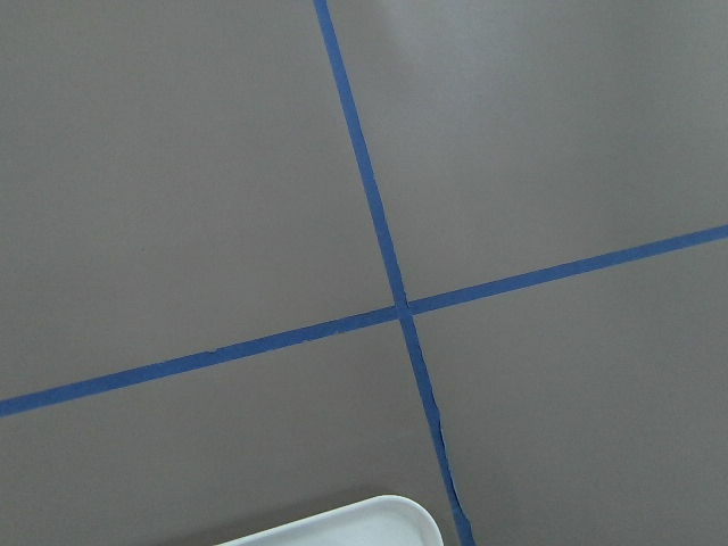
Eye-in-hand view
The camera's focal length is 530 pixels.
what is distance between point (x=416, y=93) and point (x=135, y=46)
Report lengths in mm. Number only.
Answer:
212
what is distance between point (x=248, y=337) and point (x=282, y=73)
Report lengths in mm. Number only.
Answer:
200
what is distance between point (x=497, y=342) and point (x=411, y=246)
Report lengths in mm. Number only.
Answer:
93
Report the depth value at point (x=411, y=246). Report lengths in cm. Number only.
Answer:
38.5
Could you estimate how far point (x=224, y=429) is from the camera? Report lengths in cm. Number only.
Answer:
34.2
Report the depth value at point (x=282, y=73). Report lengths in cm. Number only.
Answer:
40.0
